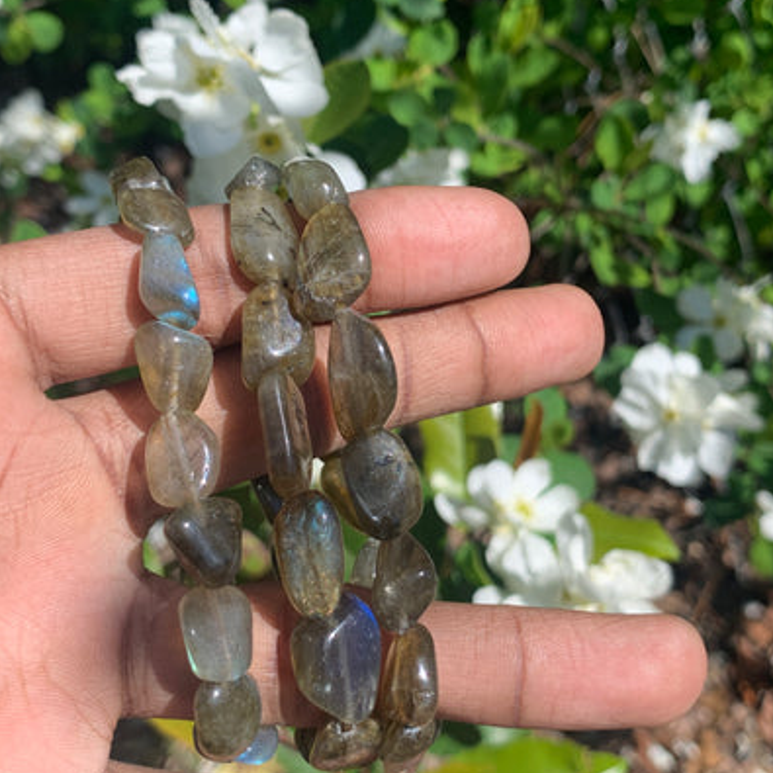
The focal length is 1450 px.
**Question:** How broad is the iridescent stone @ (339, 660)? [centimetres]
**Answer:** 1.1 cm

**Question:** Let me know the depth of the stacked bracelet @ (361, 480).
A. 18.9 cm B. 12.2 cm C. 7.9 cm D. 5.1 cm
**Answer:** A. 18.9 cm

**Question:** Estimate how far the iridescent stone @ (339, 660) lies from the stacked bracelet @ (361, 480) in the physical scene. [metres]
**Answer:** 0.023 m

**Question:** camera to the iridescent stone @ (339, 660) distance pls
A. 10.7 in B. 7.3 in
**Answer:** B. 7.3 in

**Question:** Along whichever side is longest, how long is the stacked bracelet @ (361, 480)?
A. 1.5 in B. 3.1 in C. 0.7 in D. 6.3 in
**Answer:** B. 3.1 in

